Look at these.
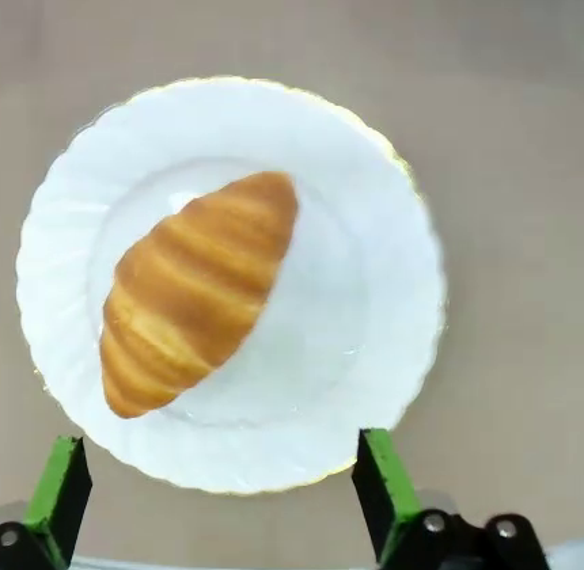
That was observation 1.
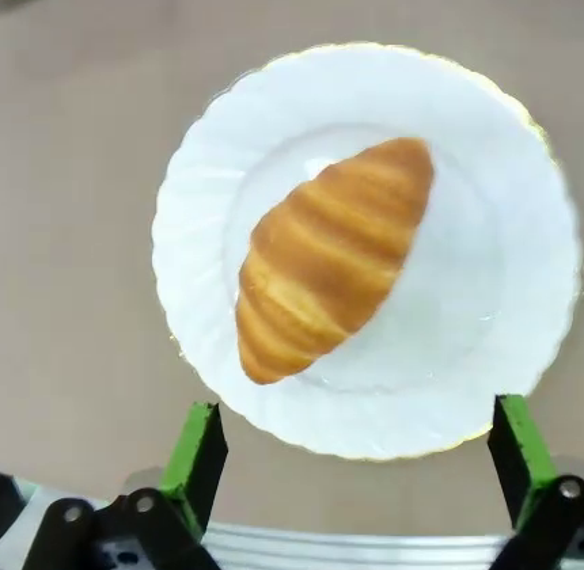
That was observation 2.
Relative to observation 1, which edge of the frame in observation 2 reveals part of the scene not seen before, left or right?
left
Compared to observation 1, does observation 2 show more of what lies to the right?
no
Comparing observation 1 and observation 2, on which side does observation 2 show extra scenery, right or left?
left
